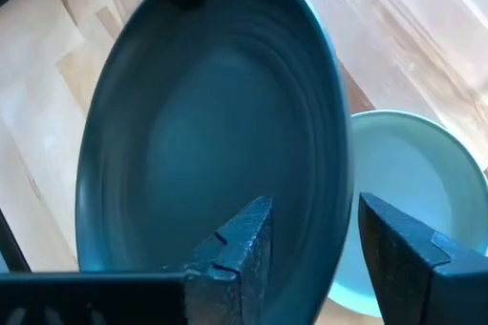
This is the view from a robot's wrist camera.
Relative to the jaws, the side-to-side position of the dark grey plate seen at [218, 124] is 5 cm to the left.
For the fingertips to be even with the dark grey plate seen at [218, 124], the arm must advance 6 cm.
